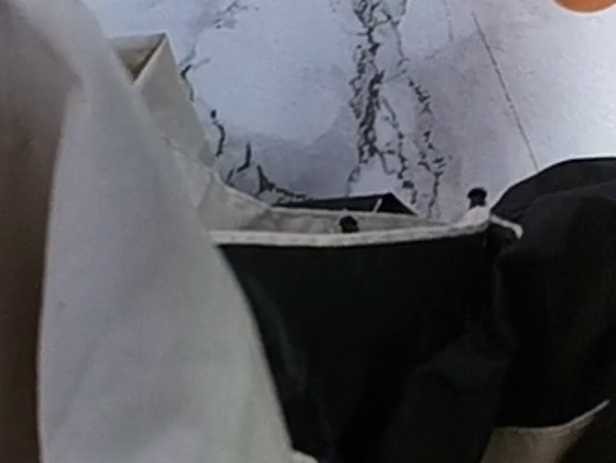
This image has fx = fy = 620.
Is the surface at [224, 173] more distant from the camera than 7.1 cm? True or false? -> true
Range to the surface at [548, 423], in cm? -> 7.9 cm
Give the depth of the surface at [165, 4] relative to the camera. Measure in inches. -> 6.7 in
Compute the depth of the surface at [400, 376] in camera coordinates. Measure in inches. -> 3.3 in
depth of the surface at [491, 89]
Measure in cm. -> 18.0 cm
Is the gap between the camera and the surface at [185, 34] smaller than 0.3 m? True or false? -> true
